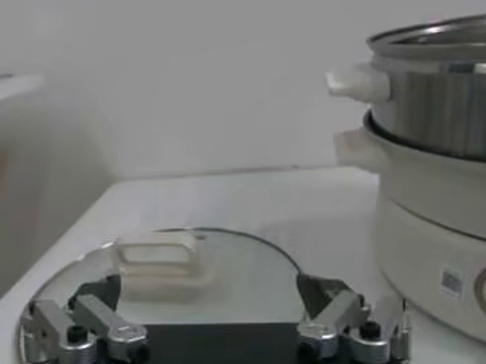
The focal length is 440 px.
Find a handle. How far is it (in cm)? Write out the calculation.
Position in the image: (357, 82)
Edges: (326, 83), (388, 83)
Size in the image = 388 - 326 = 62 px
Physical size ≈ 4.8 cm
Depth = focal length · physical size / size in the image = 440 · 4.8 / 62 = 34.1 cm
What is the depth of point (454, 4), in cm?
60.9
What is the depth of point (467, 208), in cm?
30.1
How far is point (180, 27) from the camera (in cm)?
69.0
